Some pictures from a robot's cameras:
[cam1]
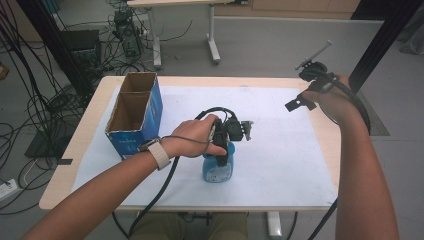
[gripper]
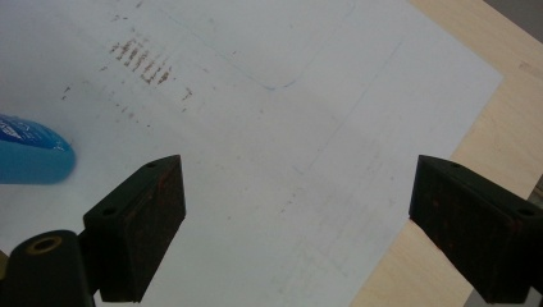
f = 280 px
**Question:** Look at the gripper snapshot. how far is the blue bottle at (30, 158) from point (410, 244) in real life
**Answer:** approx. 0.363 m

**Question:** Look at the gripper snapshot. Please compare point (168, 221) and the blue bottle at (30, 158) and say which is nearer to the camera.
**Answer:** point (168, 221)

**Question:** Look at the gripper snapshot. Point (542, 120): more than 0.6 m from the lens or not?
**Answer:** nope

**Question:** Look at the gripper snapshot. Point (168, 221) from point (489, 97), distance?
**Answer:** approx. 0.383 m

